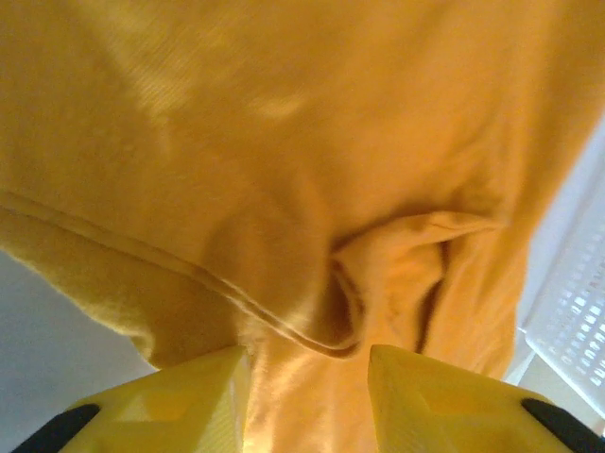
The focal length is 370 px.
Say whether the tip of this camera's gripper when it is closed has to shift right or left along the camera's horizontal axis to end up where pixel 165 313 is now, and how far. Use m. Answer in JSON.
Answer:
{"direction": "left", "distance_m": 0.031}

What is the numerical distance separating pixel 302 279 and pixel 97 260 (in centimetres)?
4.6

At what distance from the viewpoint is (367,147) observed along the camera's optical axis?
0.10 m

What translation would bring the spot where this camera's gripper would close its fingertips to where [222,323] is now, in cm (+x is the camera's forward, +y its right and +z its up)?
(-0.4, -2.1, 1.1)

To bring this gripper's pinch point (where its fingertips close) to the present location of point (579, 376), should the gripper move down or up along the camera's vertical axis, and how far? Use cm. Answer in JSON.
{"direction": "down", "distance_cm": 11.2}

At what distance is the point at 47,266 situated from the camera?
0.06m

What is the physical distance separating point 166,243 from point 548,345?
44.0 cm

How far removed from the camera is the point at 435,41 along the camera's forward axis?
0.330 ft

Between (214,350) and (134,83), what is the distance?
0.200ft

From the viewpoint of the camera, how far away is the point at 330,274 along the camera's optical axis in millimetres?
100

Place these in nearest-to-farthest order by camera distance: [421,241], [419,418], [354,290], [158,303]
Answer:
[419,418], [158,303], [354,290], [421,241]

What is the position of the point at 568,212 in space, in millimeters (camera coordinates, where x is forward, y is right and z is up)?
(320, 231, 11)

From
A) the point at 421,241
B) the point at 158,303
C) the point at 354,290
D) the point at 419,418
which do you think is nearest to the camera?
the point at 419,418

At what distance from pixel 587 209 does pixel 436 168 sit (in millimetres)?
326

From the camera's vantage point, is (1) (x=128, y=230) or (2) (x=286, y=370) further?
(2) (x=286, y=370)

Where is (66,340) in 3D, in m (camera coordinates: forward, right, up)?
(0.071, -0.046, -0.022)

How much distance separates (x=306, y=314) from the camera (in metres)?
0.10

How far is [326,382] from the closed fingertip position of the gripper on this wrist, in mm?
33

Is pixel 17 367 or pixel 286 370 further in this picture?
pixel 286 370

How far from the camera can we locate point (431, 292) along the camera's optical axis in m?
0.15

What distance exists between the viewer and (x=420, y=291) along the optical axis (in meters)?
0.14

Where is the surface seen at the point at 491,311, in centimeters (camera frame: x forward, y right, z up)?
(19.6, 10.0, -4.6)

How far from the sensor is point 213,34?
65mm

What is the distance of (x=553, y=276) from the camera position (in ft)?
1.25

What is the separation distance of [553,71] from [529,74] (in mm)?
16

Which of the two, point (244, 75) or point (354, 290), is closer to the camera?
point (244, 75)
